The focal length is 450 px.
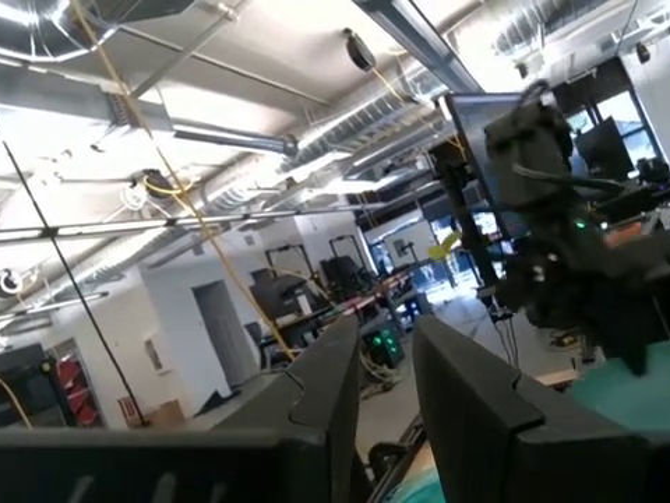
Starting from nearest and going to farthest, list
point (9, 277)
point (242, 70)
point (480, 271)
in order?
point (480, 271) → point (242, 70) → point (9, 277)

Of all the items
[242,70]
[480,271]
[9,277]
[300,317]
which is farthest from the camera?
[9,277]

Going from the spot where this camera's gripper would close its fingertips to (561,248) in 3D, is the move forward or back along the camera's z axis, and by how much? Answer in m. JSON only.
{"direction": "forward", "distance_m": 0.270}

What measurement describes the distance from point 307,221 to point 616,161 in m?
3.70

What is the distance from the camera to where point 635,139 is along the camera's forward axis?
16.596 feet

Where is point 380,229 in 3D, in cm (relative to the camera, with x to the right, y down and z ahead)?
(59.0, -27.8, 581.9)

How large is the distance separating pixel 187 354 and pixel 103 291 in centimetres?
145.4

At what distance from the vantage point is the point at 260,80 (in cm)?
412.8

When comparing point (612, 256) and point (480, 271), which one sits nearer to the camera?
point (612, 256)

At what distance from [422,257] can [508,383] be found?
569.6cm

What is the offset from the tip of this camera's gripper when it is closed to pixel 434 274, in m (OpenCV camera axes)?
(1.234, 0.267, 5.487)

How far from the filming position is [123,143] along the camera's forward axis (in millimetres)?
3523

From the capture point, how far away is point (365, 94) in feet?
15.39

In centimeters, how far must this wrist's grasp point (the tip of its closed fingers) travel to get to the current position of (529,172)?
31.2

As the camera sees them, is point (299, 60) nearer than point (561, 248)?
No

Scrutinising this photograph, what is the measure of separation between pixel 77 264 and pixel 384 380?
4055mm

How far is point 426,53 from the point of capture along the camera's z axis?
134.01 inches

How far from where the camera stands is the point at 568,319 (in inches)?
15.59

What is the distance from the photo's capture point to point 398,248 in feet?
18.77

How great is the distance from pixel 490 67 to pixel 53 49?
3.62 meters

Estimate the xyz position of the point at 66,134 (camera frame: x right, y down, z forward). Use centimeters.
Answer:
(-183.5, -79.7, 315.7)

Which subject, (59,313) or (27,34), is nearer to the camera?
(27,34)

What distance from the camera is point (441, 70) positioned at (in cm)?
376.3

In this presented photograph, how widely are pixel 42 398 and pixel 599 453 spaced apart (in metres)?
3.07

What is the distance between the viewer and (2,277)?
214.58 inches

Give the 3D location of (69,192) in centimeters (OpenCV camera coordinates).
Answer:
(-247.9, -55.4, 430.8)

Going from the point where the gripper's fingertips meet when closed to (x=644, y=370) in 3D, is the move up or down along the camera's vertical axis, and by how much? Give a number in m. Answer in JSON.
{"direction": "down", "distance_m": 0.080}
